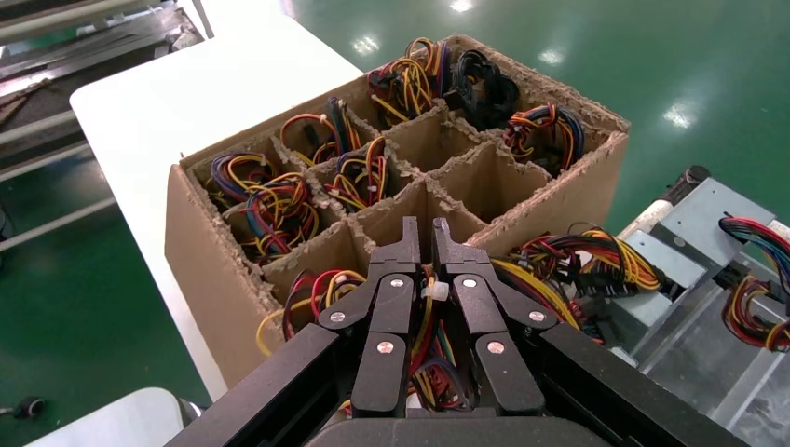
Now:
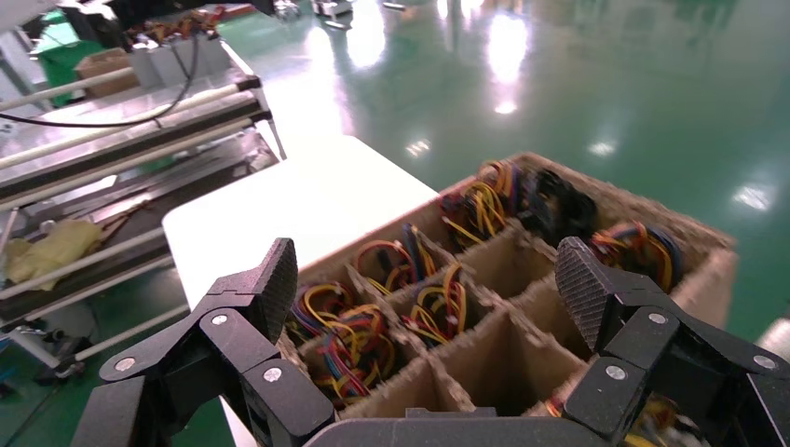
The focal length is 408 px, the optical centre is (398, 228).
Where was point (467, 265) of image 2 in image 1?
[391, 141]
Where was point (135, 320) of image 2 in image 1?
[54, 214]
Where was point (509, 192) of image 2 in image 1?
[437, 72]
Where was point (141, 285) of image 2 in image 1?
[55, 176]
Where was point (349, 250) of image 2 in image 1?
[274, 122]
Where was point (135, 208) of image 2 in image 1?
[34, 87]
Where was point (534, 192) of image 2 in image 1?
[460, 72]
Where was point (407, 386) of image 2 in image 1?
[325, 243]
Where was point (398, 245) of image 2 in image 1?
[323, 117]
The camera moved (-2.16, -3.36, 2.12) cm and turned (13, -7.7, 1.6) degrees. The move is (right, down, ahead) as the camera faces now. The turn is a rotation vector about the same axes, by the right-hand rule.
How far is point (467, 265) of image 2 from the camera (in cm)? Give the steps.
Match in image 1: (391, 141)
Lens distortion: small
With the camera's turn undone = (391, 141) rotated by (-13, 7.7, -1.6) degrees = (445, 234)
Disparity in y = 234 − 265 = -31 px
Pixels from centre = 234 − 228 = 6 px
Depth = (focal length × move down − pixels from centre × move ahead) ÷ disparity = (408 × (-3.36) − 6 × 2.12) ÷ (-31) = (-1370.88 − 12.72) ÷ (-31) = -1383.6 ÷ (-31) = 44.6 cm
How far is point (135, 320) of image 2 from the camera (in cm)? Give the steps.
Match in image 1: (54, 214)
Lens distortion: small
With the camera's turn undone = (54, 214) rotated by (-13, 7.7, -1.6) degrees = (134, 313)
Disparity in y = 313 − 320 = -7 px, too small to triangulate
Depth by eye ≈ 184.3 cm
